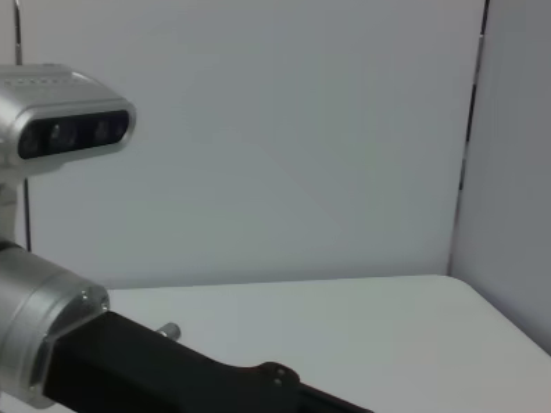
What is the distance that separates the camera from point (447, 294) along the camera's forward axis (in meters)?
0.752

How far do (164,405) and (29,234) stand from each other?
421 mm

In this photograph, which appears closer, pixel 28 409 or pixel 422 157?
pixel 28 409

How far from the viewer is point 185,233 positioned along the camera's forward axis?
2.419 feet

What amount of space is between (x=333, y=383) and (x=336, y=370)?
0.018 m

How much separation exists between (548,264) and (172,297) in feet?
1.014

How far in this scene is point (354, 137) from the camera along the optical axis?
0.751 metres

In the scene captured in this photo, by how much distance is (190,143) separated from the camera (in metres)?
0.710

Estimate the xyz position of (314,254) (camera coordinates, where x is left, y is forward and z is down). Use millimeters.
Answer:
(-36, 781, 45)

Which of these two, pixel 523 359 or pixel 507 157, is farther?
pixel 507 157

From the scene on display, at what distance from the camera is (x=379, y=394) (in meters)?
0.585

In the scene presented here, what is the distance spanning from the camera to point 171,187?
2.357ft

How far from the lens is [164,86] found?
685 mm

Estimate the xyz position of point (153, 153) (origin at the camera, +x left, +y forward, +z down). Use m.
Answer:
(0.102, 0.703, -0.045)

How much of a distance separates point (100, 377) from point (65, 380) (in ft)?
0.052

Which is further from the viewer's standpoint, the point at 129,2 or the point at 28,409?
the point at 129,2

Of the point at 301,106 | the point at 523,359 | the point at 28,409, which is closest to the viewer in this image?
the point at 28,409

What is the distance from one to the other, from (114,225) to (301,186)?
0.169 meters

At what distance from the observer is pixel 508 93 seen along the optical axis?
71.9cm

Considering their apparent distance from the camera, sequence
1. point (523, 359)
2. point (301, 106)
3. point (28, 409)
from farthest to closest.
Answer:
point (301, 106), point (523, 359), point (28, 409)

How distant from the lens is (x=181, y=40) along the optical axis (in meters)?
0.676

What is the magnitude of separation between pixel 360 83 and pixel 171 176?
183 mm

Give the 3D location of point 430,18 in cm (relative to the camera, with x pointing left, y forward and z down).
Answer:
(-13.4, 73.0, -16.2)
